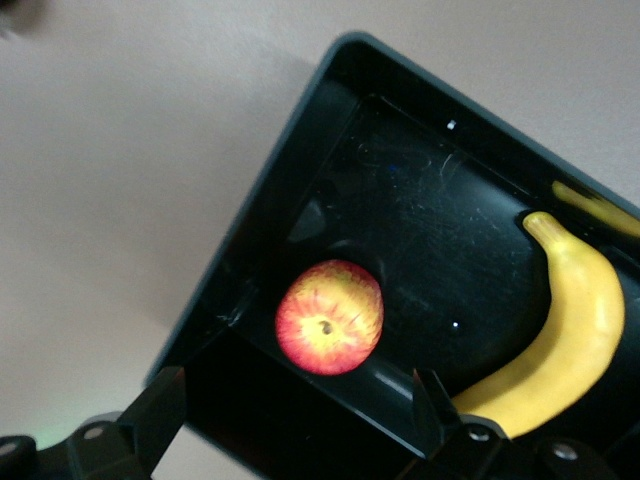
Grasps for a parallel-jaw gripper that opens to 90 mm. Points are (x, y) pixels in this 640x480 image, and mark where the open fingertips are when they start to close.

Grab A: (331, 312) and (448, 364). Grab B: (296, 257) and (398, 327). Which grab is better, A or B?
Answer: B

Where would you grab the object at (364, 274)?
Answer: [[274, 285], [392, 339]]

